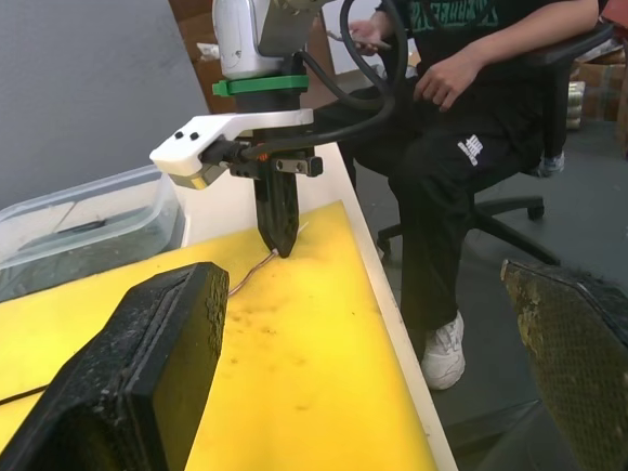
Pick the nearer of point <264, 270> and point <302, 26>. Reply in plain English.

Going with point <302, 26>.

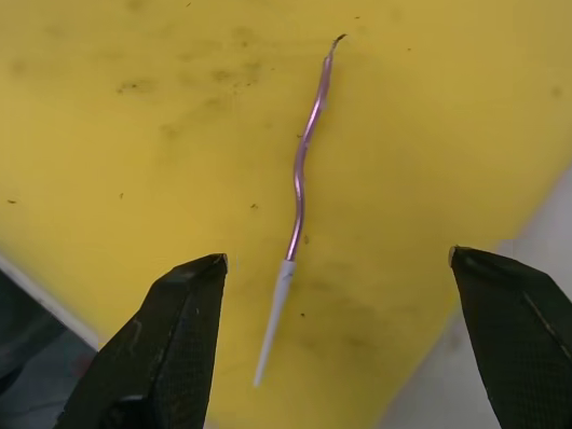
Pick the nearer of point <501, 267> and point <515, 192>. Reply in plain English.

Going with point <501, 267>.

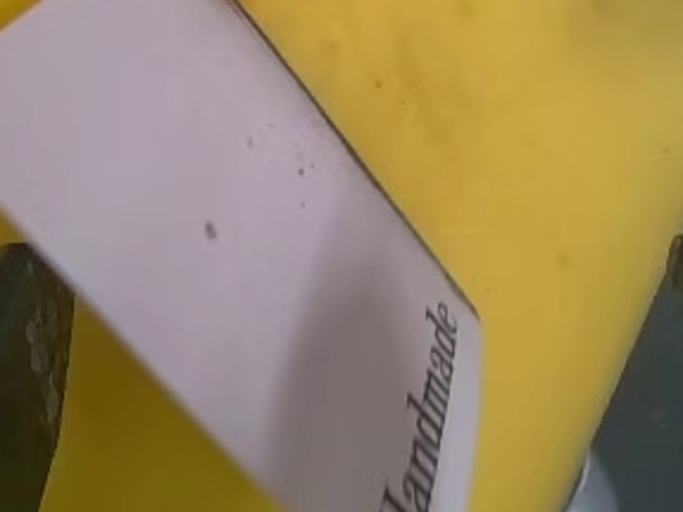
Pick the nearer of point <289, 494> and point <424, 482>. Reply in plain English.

Going with point <289, 494>.

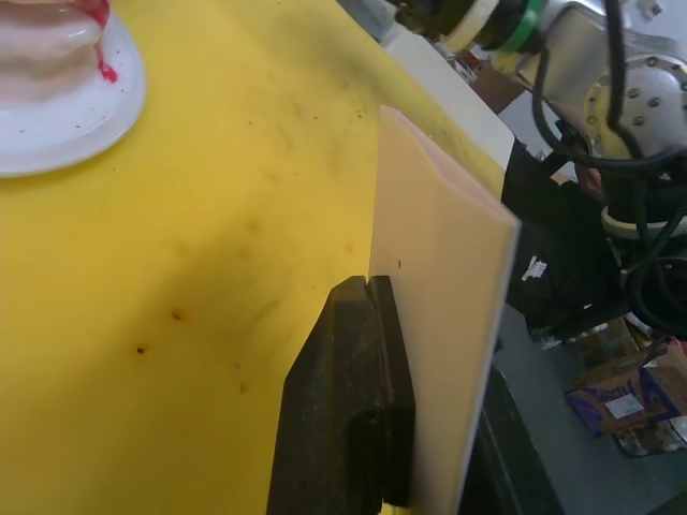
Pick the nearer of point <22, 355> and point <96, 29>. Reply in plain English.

Going with point <22, 355>.

